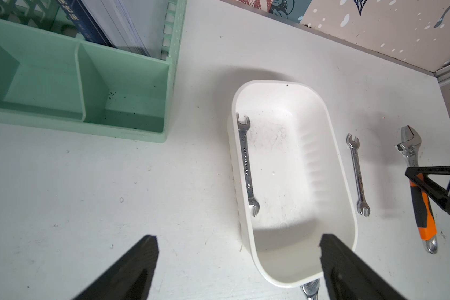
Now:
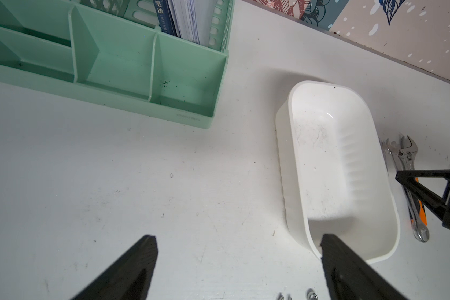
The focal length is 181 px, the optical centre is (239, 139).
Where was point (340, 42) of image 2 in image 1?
[310, 35]
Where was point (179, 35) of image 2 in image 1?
[108, 43]
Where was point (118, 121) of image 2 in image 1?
[54, 143]
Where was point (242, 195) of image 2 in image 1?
[204, 212]
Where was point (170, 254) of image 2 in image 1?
hidden
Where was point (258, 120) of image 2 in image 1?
[222, 127]
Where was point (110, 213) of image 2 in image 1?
[47, 252]
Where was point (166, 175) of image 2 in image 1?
[116, 200]
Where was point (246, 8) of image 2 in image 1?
[207, 2]
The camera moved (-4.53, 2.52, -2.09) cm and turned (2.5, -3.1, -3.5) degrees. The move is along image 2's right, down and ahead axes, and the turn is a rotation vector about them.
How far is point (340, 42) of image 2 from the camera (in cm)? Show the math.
Match in image 1: (310, 35)
Lens distortion: small, but non-square pixels can throw off triangulation
Depth ≈ 45.9 cm
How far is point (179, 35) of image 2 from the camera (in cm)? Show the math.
Match in image 1: (108, 43)
Lens distortion: small, but non-square pixels can throw off triangulation
Depth ≈ 22.5 cm
